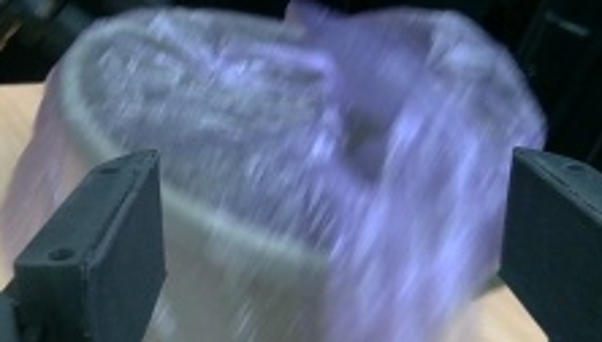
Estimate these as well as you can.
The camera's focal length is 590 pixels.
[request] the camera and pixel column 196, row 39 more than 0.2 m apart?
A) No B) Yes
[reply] B
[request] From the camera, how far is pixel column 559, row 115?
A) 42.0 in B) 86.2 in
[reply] B
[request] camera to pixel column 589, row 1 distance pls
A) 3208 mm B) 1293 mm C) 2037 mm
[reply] C
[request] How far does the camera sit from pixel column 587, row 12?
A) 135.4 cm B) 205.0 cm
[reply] B
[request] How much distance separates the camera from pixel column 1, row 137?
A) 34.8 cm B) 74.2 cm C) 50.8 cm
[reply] C
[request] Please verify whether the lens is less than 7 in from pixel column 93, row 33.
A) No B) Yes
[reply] A
